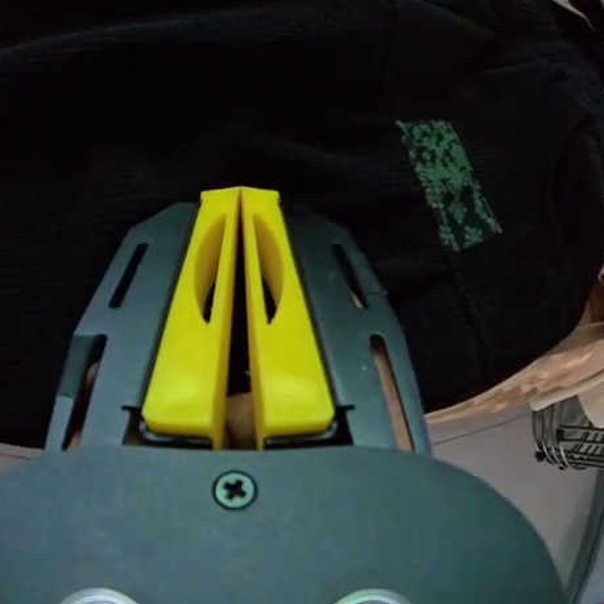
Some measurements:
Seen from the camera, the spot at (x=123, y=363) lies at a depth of 3 inches.
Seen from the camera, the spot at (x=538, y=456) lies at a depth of 42 inches.
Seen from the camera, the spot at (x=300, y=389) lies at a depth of 3 inches.
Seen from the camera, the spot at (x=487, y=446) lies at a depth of 41 inches.
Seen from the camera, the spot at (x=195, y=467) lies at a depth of 2 inches.
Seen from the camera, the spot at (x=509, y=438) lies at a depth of 42 inches.
